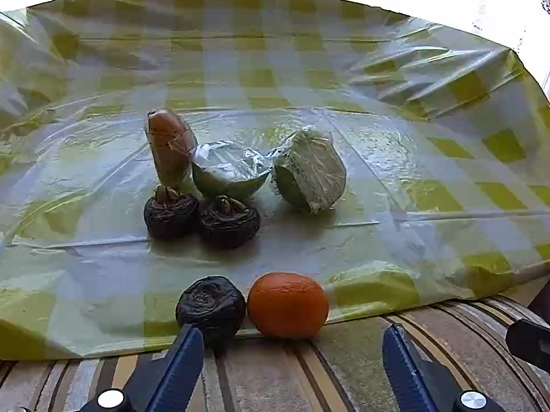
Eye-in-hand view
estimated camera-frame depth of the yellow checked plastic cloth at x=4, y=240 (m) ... 0.19
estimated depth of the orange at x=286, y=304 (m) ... 0.17
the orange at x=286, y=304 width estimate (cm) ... 4
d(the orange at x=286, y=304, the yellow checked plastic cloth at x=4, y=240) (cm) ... 22
